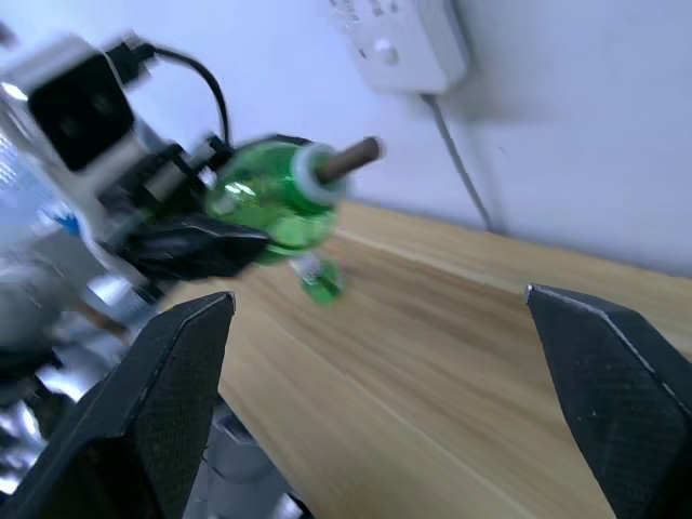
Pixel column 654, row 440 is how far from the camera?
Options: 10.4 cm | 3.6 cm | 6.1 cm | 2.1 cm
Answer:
6.1 cm
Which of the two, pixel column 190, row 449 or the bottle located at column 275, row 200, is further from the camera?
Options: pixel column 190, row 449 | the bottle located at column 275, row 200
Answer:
the bottle located at column 275, row 200
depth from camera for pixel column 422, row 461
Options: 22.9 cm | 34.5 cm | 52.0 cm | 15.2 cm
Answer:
34.5 cm
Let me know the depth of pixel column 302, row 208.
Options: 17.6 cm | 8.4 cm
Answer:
17.6 cm
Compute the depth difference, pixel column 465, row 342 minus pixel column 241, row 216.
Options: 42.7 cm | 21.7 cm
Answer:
21.7 cm
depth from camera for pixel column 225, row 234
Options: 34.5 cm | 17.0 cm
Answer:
17.0 cm
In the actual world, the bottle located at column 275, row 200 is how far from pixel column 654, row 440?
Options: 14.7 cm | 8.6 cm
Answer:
14.7 cm
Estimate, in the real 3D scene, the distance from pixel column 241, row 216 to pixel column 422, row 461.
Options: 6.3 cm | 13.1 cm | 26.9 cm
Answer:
26.9 cm
